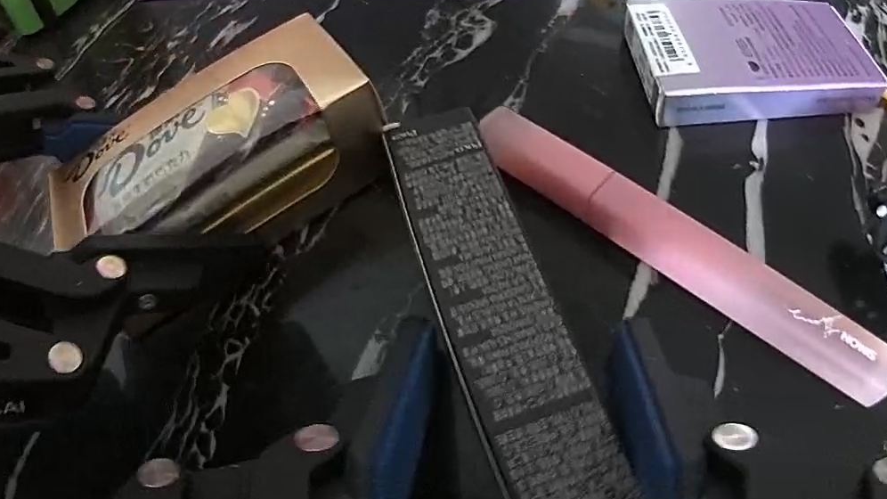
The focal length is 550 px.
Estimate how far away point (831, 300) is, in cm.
13.2
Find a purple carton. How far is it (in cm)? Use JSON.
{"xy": [712, 59], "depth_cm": 16.6}
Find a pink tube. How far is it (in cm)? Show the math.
Location: (648, 227)
Edges: (670, 279), (705, 226)
Apparent size = √((705 - 670)² + (279 - 226)²) = 64 px
Actual size ≈ 1.6 cm
Distance = focal length · actual size / apparent size = 550 · 1.6 / 64 = 13.8 cm
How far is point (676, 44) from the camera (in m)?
0.170
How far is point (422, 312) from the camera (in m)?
0.134
